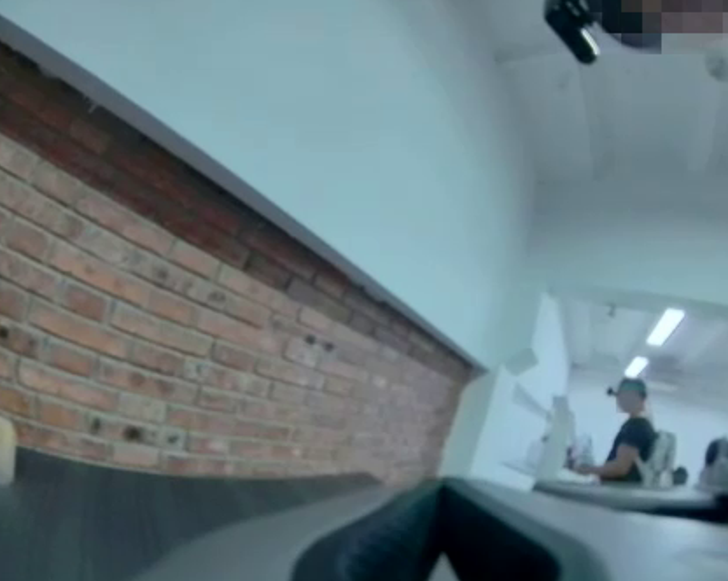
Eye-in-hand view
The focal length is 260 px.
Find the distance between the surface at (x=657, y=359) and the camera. 289 cm
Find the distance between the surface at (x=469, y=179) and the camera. 112 cm
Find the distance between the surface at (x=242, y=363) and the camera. 66 cm
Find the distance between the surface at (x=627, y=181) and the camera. 138 cm
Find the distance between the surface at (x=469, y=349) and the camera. 119 cm
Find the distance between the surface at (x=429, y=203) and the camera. 93 cm
